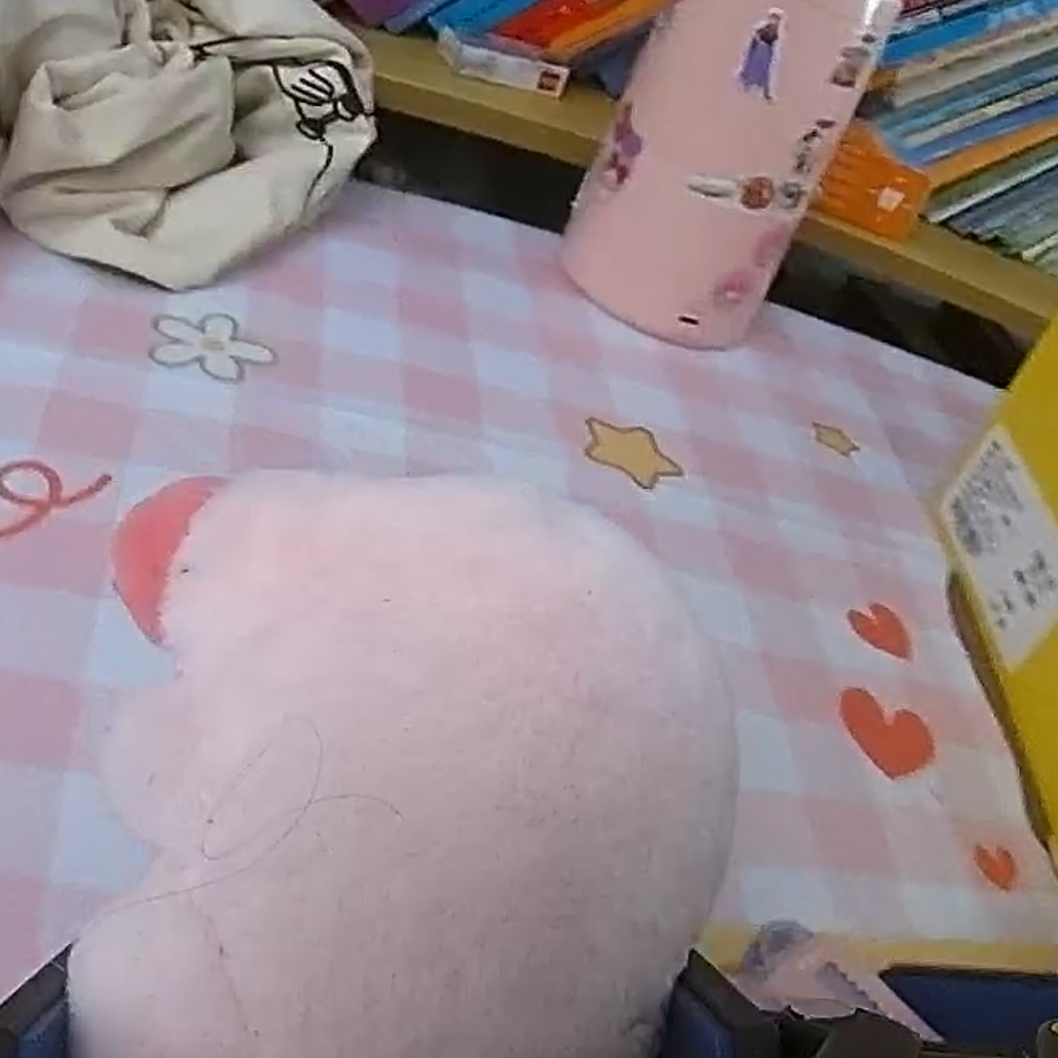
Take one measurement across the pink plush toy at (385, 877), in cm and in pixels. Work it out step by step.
True span ≈ 6.0 cm
Edge pixels: (149, 869), (717, 889)
Span in pixels = √((717 − 149)² + (889 − 869)²) = 568 px
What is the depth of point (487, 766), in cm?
11.6
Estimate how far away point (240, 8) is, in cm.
38.1
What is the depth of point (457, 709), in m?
0.118
